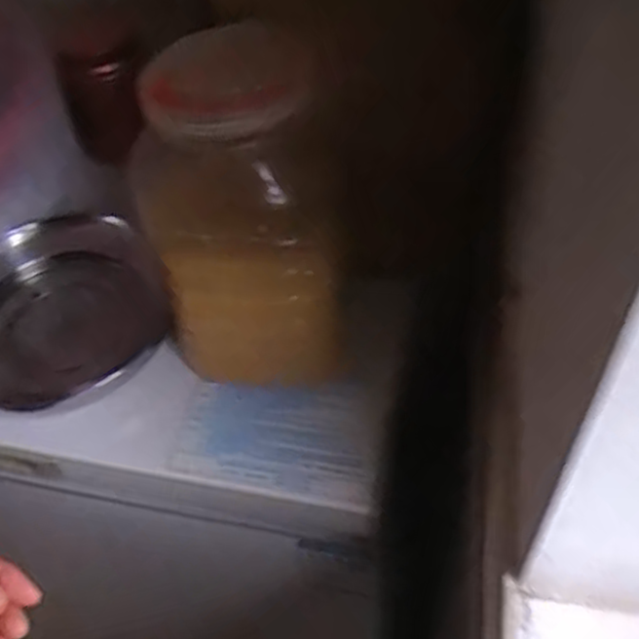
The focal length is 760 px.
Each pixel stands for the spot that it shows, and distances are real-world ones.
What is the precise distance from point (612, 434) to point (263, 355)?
373mm

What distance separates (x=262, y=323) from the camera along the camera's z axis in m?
0.607

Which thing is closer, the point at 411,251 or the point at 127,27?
the point at 411,251

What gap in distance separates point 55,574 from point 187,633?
21.7 cm

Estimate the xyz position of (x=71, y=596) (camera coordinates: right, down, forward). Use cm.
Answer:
(-36.0, 40.2, 110.4)

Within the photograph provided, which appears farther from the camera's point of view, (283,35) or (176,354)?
(176,354)

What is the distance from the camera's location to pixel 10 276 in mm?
766

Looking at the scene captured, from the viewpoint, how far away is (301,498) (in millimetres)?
618

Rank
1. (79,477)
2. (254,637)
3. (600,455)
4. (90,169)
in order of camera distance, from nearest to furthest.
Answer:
(600,455), (79,477), (90,169), (254,637)

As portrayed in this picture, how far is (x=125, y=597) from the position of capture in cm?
111.7

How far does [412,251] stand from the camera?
705 mm

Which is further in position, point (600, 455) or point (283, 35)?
point (283, 35)

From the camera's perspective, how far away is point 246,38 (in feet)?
1.700

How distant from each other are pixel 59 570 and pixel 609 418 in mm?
968

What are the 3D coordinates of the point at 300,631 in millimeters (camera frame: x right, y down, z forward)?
(-29, 448, 1118)

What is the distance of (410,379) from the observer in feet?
2.395

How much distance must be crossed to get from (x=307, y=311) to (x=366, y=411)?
0.145 m

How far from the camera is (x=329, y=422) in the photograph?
0.654m

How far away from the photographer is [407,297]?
71.4cm

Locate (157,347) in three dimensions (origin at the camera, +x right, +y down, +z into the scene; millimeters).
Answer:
(-149, 25, 692)

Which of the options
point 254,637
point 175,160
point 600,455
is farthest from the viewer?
point 254,637

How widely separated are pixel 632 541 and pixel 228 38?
393mm

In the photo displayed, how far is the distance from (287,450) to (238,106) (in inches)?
11.65
